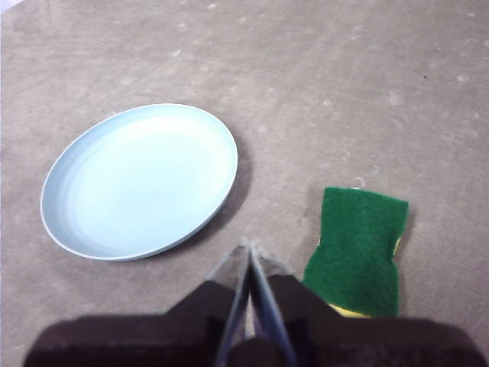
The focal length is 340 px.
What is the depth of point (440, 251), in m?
0.286
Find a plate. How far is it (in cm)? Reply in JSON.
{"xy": [148, 175], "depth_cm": 37.2}
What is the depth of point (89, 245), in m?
0.318
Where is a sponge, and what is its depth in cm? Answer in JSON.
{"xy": [350, 269], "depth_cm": 25.3}
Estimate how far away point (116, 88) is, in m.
0.486
